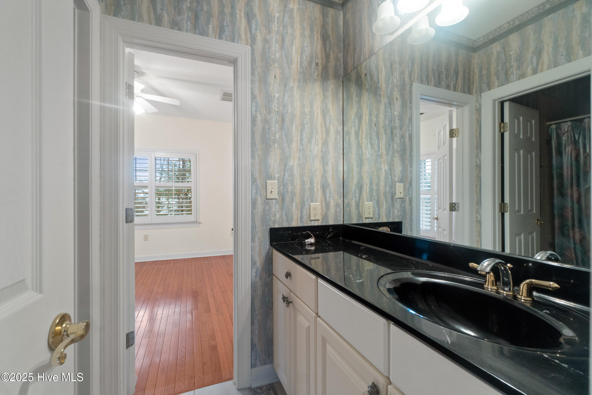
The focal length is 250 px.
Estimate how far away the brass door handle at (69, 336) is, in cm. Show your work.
Endpoints: (89, 321), (52, 365)
True size ≈ 10.5 cm
Size in the image = √((89 − 52)² + (365 − 321)²) = 57 px
Distance from the camera = focal length × true size ÷ size in the image = 250 × 10.5 ÷ 57 = 46.1 cm
